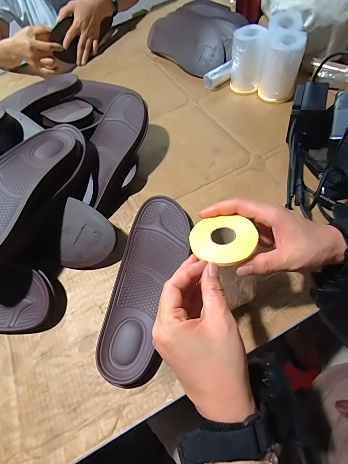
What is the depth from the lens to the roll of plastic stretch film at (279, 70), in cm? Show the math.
Edges: (289, 29), (274, 103)
Actual span across the view ≈ 15.1 cm
Apparent span = √((289 - 274)² + (103 - 29)²) = 76 px
Focal length ≈ 250 px
Distance from the camera = focal length · actual span / apparent span = 250 · 15.1 / 76 = 49.7 cm
